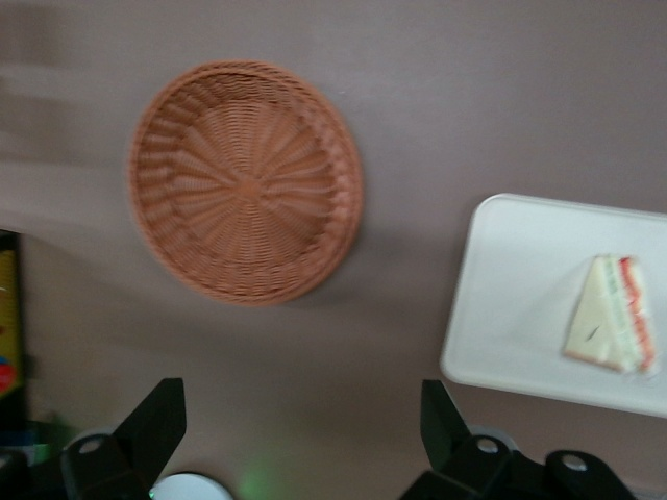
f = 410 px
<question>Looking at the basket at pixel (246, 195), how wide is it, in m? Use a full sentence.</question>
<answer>The breadth of the basket at pixel (246, 195) is about 0.289 m.</answer>
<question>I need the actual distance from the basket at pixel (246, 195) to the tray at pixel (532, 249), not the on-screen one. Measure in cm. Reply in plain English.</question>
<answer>Straight-line distance, the basket at pixel (246, 195) to the tray at pixel (532, 249): 37.7 cm.</answer>
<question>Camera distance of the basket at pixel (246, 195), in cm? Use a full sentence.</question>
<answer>From where the picture was taken, the basket at pixel (246, 195) is about 53.0 cm away.</answer>
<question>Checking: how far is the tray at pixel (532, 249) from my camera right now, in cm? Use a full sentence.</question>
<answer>The tray at pixel (532, 249) has a depth from the camera of 51.8 cm.</answer>
